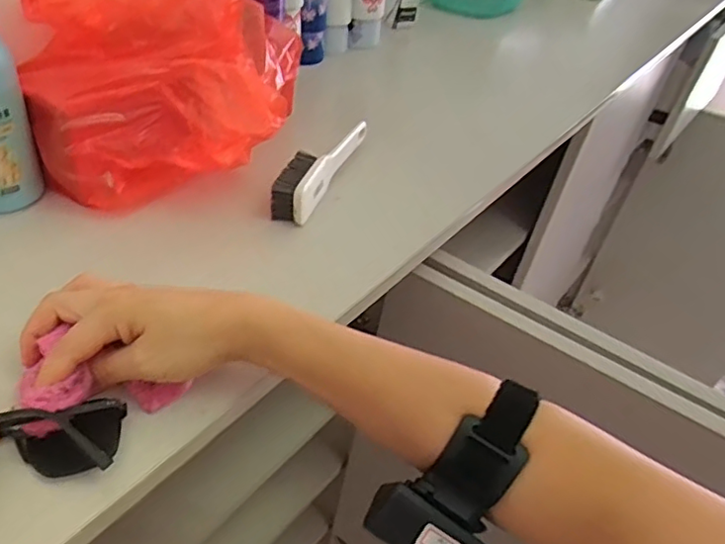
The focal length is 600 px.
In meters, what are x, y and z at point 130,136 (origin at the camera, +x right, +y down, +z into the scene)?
(-0.197, -0.115, 0.483)

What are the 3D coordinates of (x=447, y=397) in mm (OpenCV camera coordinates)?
(43, 68, 335)

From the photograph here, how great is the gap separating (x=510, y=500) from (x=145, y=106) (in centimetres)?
39.3

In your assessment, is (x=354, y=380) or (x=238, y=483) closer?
(x=354, y=380)

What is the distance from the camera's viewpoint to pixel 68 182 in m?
0.49

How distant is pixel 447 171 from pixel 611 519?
0.97 m

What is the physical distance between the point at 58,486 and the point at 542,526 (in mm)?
255

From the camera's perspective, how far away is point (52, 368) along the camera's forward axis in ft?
1.04

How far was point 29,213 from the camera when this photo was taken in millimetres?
517

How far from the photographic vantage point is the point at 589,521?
1.018 feet

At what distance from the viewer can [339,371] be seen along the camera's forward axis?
0.34 m

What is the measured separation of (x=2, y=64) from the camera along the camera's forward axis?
0.43 m

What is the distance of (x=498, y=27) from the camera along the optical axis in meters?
1.14

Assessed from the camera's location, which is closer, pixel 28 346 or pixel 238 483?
pixel 28 346

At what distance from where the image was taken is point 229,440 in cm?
59.8

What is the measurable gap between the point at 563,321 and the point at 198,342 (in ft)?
1.15

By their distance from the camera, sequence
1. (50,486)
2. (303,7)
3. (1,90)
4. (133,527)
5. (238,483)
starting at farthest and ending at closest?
(303,7) > (238,483) > (133,527) > (1,90) > (50,486)

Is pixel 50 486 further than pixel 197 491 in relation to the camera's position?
No

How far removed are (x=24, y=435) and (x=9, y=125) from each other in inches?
10.62

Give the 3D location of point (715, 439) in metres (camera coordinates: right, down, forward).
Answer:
(0.249, 0.123, 0.491)

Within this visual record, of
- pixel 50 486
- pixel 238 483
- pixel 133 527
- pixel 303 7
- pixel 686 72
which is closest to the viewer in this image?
pixel 50 486

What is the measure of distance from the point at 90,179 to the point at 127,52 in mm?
118

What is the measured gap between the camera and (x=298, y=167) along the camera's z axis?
0.54 metres
